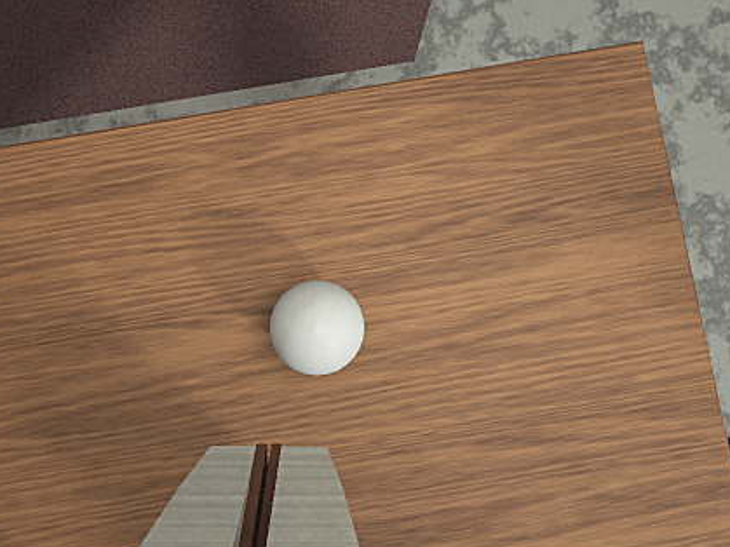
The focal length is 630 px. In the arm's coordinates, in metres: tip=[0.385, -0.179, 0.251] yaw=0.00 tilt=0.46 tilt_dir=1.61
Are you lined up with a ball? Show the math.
Ball: pixel (316, 328)
Where the gripper would land: (315, 369)
Error right in the image ≈ 0.000 m
Error up in the image ≈ 0.017 m
Image right, in the arm's axes = (cos(yaw), sin(yaw)) = (cos(0.00), sin(0.00)) = (1.000, 0.000)
Image up, in the arm's axes = (-sin(yaw), cos(yaw)) = (0.000, 1.000)
Move = error right * image right + error up * image up = 0.000 * (1.000, 0.000) + 0.017 * (0.000, 1.000) = (0.000, 0.017) m
New position = tip + move = (0.385, -0.179) + (0.000, 0.017) = (0.385, -0.162) m
Distance to move = sqrt(0.000^2 + 0.017^2) = 0.017 m
Lined up (within 0.02 m)? 0.017 < 0.02, so yes
